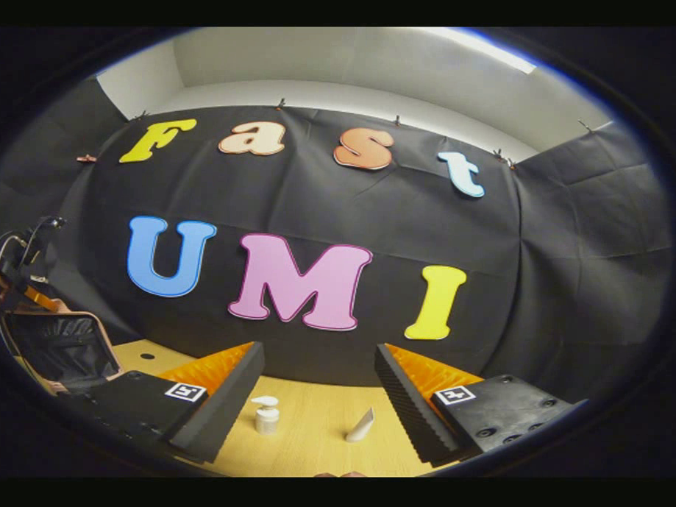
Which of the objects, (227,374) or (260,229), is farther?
(260,229)

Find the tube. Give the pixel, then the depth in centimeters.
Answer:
[360,426], 33.6 centimeters

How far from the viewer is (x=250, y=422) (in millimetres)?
378

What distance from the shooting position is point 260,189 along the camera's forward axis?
668mm

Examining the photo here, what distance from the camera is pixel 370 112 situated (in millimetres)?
797

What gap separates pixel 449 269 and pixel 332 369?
0.544 m

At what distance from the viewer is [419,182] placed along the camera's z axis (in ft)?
2.301

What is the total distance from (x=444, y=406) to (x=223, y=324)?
72.4 cm

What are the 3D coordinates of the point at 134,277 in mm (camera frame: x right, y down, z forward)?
(-716, 75, 521)

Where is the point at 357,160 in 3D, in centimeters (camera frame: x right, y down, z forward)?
(7.2, -36.6, 70.8)

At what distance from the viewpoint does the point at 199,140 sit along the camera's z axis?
60.6cm

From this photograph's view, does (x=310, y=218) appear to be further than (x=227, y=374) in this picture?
Yes

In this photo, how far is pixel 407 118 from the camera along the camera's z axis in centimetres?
80.2

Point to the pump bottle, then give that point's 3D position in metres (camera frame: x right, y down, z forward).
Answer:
(266, 416), at (-0.149, 0.405, 0.338)

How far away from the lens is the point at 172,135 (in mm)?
545

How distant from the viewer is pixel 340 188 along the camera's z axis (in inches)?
26.93

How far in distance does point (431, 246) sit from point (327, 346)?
0.494 metres

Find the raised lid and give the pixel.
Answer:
[61, 348]

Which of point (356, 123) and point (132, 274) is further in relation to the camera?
point (356, 123)

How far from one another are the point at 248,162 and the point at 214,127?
0.278 meters
